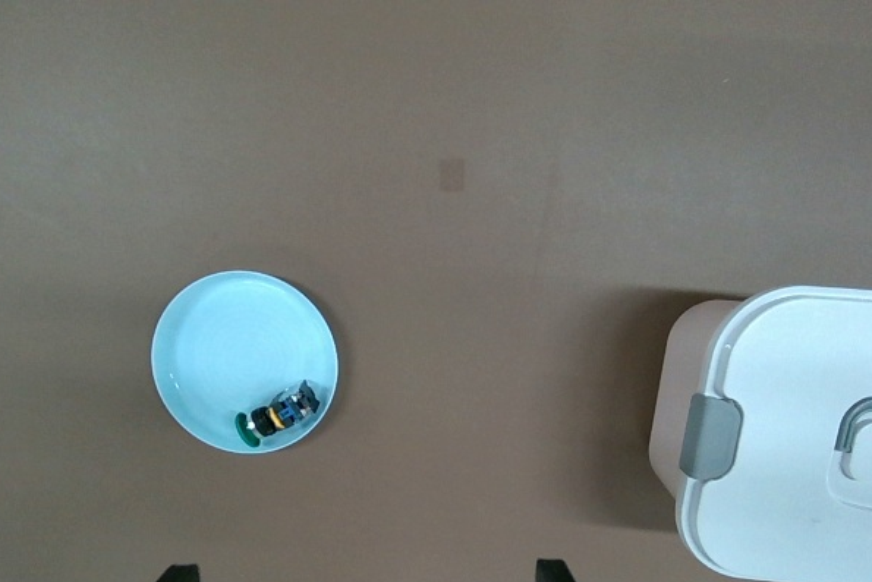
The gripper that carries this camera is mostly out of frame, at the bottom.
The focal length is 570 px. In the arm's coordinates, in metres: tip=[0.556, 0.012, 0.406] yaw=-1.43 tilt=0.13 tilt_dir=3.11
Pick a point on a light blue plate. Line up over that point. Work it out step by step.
Light blue plate: pixel (238, 337)
Where the gripper would land: (405, 331)
Offset right in the image ~ -0.168 m
Offset up in the image ~ -0.002 m
Image right, in the arm's axes = (cos(yaw), sin(yaw)) = (cos(-1.43), sin(-1.43)) = (0.140, -0.990)
Image up, in the arm's axes = (-sin(yaw), cos(yaw)) = (0.990, 0.140)
Move = offset right * image right + offset up * image up = -0.168 * (0.140, -0.990) + (-0.002) * (0.990, 0.140) = (-0.026, 0.166) m
New position = tip + move = (0.556, 0.012) + (-0.026, 0.166) = (0.530, 0.178) m
Distance to move = sqrt((-0.026)**2 + 0.166**2) = 0.168 m
Already lined up (within 0.02 m)? 0.168 >= 0.02, so no
